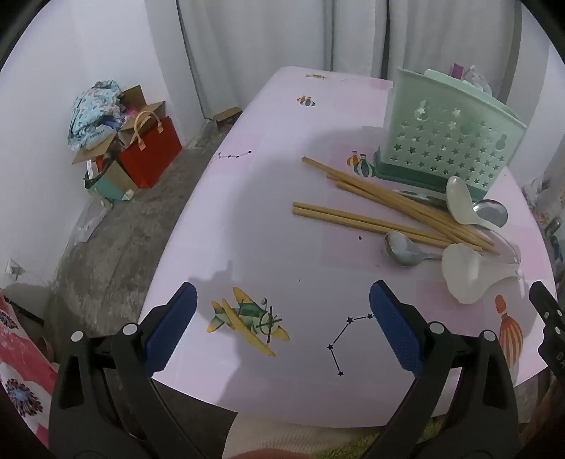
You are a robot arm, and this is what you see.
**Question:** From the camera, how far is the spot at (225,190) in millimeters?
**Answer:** 255

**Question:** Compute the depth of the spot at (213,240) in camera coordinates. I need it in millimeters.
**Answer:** 214

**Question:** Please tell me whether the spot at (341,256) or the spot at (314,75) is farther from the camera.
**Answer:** spot at (314,75)

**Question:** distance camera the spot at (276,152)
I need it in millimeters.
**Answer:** 291

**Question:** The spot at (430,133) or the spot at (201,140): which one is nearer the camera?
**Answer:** spot at (430,133)

